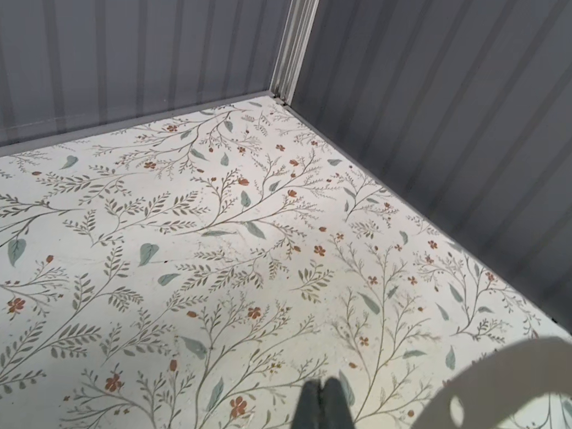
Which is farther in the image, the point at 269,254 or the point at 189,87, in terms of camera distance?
the point at 189,87

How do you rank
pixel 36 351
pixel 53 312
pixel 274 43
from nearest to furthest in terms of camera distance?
pixel 36 351 < pixel 53 312 < pixel 274 43

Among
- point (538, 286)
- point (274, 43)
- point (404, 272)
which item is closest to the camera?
point (404, 272)

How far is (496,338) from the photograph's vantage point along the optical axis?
47.4 cm

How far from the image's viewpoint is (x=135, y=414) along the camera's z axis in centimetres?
32.6

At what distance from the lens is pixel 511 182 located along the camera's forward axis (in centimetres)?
55.9

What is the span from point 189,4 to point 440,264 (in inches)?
20.68

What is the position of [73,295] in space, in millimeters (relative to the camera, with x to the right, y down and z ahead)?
(-200, 71, 380)

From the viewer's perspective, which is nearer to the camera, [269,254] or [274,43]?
[269,254]

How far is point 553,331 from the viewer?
0.507 metres

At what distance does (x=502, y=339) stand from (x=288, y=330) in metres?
0.292

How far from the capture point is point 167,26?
55.6 centimetres

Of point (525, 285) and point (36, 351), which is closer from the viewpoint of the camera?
point (36, 351)

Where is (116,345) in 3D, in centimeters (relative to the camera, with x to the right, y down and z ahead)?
(-15.0, 10.9, 35.8)

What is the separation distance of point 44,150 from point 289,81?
0.479 m

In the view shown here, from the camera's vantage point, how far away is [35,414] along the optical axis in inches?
12.24

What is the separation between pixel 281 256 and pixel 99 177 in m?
0.246

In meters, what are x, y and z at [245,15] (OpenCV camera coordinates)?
(-0.068, -0.329, 0.643)

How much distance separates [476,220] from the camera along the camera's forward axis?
2.041ft

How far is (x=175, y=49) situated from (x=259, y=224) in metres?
0.305

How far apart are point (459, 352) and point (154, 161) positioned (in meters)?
0.463

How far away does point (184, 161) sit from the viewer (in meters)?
0.550

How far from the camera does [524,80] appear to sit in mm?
497
